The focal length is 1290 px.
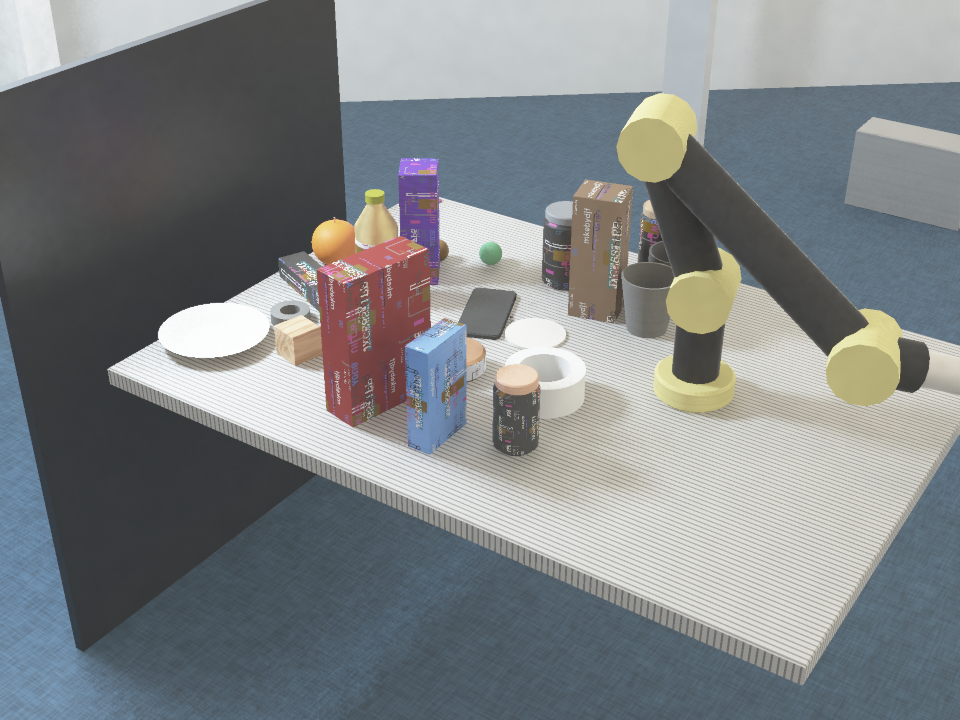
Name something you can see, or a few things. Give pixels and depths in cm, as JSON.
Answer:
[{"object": "phone", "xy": [487, 312], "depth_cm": 204.8}, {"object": "box", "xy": [371, 326], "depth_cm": 173.1}]

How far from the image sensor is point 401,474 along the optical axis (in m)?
1.692

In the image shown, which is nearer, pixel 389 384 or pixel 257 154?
pixel 389 384

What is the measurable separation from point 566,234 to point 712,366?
38.4 cm

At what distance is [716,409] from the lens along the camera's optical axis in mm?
1819

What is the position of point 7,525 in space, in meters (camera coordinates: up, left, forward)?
(-0.342, 0.978, 2.663)

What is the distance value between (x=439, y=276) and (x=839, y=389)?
785 mm

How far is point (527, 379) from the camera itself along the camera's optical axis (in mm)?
1681

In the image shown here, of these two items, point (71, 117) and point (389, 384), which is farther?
point (71, 117)

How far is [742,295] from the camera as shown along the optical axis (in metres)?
2.117

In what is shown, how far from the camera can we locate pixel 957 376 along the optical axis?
162.4 cm

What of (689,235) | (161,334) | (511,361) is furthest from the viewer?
(161,334)

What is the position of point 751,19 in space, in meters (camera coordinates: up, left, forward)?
(1.274, -1.016, 4.813)

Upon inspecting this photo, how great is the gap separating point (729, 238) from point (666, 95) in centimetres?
21.5

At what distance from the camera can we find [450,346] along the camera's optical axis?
5.546ft

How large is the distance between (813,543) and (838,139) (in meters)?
3.215

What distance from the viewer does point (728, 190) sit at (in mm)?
1640

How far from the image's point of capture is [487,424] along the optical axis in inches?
70.56
